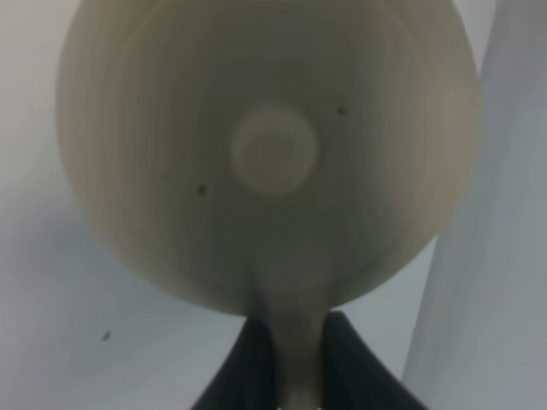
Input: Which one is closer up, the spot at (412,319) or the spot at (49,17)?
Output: the spot at (49,17)
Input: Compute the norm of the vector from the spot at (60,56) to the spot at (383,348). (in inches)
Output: 11.6 inches
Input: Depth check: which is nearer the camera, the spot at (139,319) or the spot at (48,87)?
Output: the spot at (48,87)
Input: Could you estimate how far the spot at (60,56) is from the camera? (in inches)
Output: 6.0 inches
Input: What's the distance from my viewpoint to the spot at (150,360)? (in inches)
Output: 9.3 inches
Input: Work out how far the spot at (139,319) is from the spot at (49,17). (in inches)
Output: 4.9 inches
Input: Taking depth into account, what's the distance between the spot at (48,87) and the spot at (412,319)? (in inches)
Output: 11.8 inches
